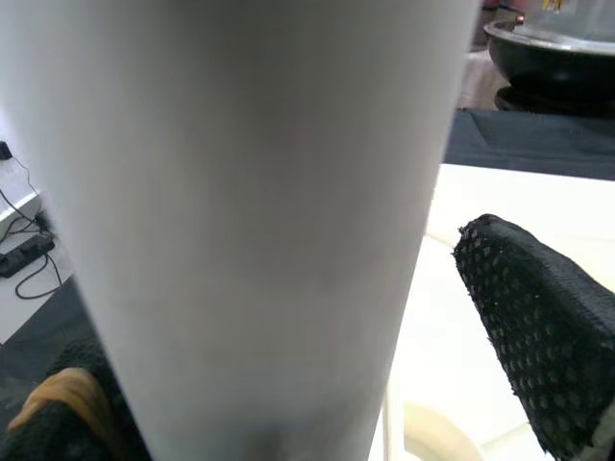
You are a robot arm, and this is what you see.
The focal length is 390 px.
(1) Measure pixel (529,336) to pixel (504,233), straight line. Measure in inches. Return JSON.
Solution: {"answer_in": 0.9}
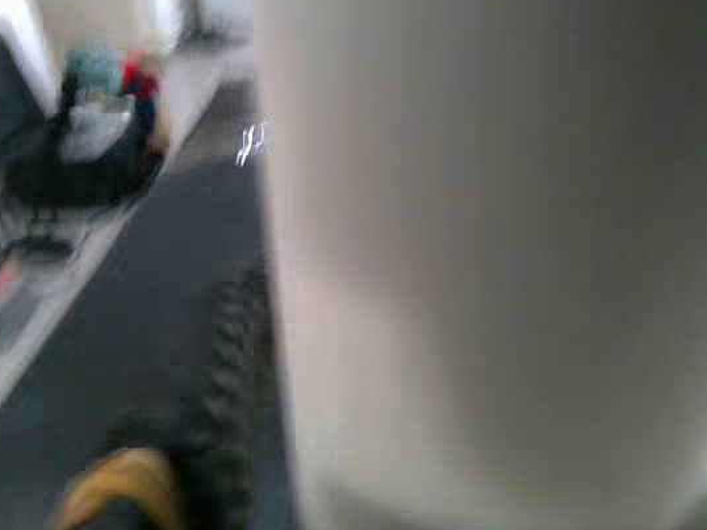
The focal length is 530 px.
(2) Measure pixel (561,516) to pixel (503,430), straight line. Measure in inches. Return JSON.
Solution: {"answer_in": 0.7}
